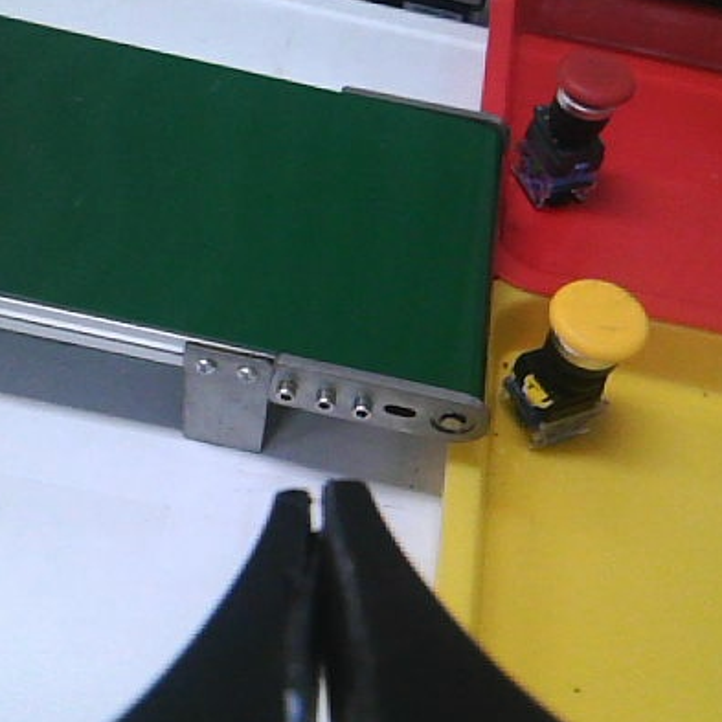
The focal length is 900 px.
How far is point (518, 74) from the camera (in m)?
0.546
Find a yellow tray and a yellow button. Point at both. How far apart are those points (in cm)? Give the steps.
Yellow tray: pixel (686, 574), depth ≈ 36.6 cm
Yellow button: pixel (597, 320), depth ≈ 34.3 cm
Difference across the image ≈ 11.0 cm
Depth difference = 36.6 − 34.3 = 2.3 cm
Straight-line distance = √(difference across the image² + depth difference²) = √(11.0² + 2.3²) = 11.2 cm
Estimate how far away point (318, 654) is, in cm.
8.9
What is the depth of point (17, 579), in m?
0.337
